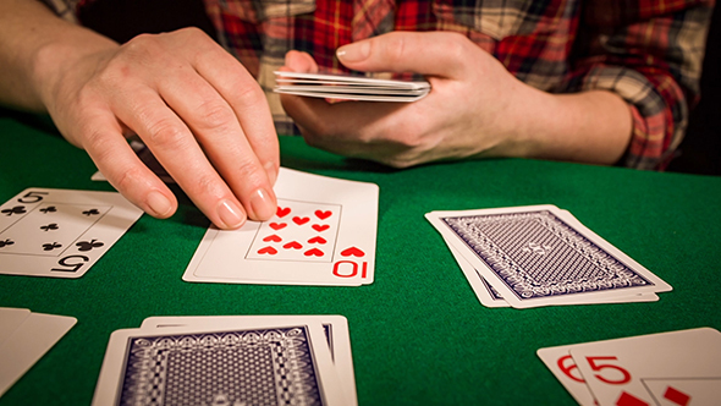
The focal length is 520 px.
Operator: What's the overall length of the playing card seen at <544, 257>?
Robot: 92 mm.
